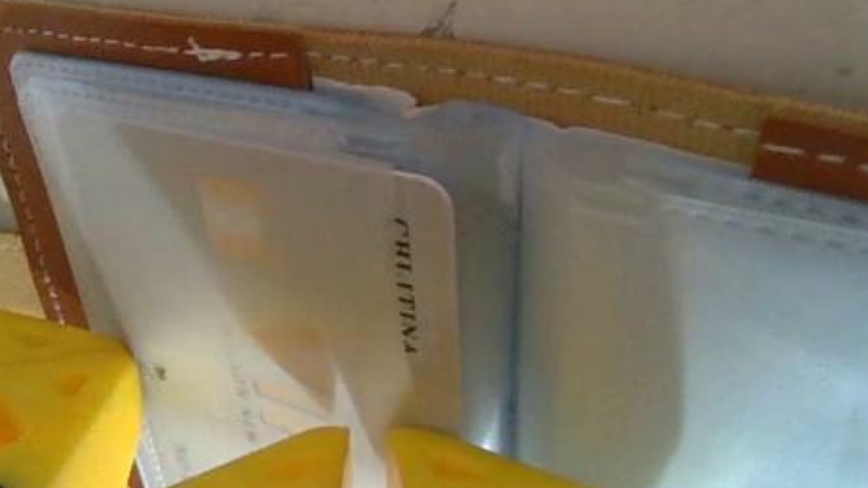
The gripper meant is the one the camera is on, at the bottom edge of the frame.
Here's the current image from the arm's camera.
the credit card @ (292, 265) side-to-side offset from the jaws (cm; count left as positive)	0.9
